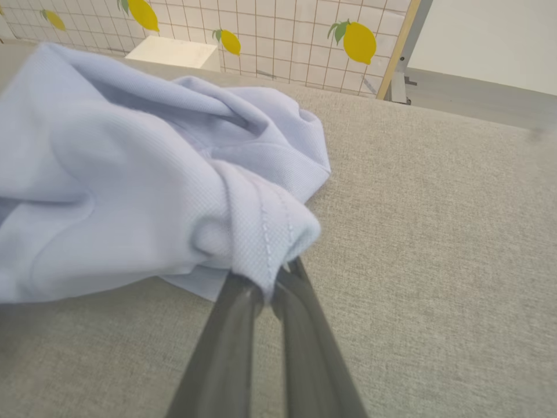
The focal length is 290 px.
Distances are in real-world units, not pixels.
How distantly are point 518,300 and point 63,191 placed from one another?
25.3cm

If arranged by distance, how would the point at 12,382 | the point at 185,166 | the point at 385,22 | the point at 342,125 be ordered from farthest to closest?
1. the point at 385,22
2. the point at 342,125
3. the point at 12,382
4. the point at 185,166

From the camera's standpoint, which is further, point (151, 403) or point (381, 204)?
point (381, 204)

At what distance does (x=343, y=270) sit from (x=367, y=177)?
86 mm

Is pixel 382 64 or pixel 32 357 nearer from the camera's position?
pixel 32 357

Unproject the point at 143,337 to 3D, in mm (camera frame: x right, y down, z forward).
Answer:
(-74, 71, 153)

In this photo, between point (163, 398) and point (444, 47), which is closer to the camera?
point (163, 398)

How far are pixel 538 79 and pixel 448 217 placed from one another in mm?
971

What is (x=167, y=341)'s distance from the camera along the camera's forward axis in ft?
0.502

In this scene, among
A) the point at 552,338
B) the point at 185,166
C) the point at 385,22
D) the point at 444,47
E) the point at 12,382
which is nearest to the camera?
the point at 185,166

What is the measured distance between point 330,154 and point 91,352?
0.216m

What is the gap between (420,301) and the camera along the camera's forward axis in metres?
0.175

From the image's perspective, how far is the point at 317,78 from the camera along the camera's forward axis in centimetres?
80.6

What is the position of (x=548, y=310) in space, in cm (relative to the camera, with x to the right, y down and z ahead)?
(16.4, 6.2, 17.8)

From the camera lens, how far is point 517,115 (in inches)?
36.40

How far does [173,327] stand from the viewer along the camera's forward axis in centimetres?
15.7

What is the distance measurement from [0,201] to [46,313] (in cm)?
7.2

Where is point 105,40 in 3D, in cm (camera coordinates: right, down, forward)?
(-54.7, -53.6, 85.6)

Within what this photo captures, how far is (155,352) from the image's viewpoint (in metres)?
0.150

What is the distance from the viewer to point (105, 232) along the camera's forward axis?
0.106 metres

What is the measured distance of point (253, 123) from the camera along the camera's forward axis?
0.621 feet

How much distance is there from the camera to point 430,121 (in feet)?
0.966

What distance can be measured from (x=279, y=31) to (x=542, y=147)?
2.121 ft
